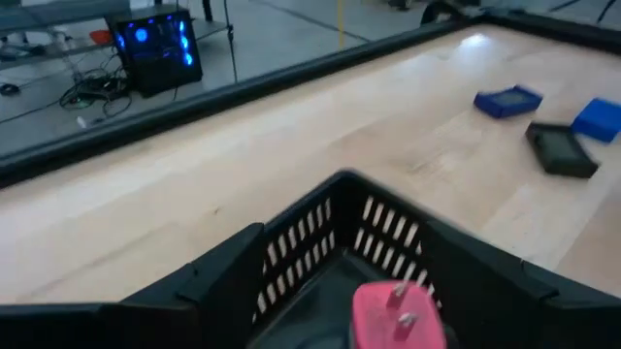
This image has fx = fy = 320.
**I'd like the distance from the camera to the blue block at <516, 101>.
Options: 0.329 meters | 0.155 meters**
0.329 meters

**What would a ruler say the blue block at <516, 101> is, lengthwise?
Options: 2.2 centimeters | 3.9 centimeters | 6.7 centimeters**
6.7 centimeters

